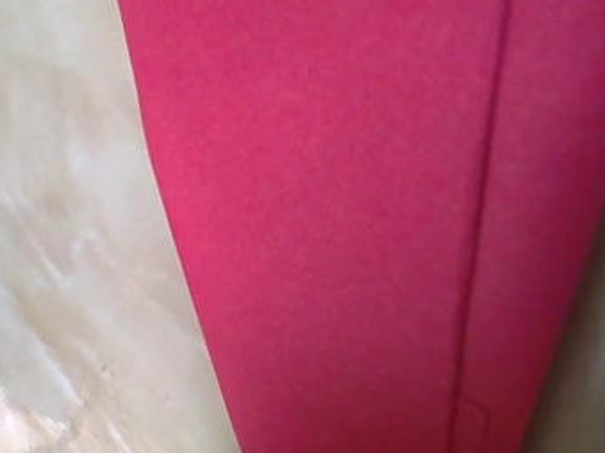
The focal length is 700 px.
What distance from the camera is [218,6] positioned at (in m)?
0.06

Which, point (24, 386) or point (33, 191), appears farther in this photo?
point (24, 386)

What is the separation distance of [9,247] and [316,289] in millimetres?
73

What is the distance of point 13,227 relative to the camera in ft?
0.38

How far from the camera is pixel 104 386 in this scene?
0.11 metres

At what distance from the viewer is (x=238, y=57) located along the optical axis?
0.212ft

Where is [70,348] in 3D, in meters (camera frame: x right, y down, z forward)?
(-0.039, 0.020, 0.112)

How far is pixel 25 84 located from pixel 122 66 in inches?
0.98

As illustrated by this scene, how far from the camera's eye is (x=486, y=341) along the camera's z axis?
0.183 feet

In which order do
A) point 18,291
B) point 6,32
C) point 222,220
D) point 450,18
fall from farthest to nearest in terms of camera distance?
1. point 18,291
2. point 6,32
3. point 222,220
4. point 450,18

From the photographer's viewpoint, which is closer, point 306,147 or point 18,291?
point 306,147

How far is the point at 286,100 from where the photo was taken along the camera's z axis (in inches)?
2.44

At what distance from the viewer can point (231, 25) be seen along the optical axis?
0.06 m

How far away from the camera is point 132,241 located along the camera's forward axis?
89mm

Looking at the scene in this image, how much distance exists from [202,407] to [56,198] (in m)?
0.04

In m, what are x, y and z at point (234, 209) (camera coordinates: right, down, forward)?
(-0.007, -0.002, 0.070)

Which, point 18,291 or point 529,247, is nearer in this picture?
point 529,247

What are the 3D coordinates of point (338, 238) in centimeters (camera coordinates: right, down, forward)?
(0.3, 0.1, 6.2)

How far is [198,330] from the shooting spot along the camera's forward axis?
0.09 metres

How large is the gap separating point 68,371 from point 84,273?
0.081 ft

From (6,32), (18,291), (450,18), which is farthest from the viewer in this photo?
(18,291)

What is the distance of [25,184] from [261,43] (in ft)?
0.20
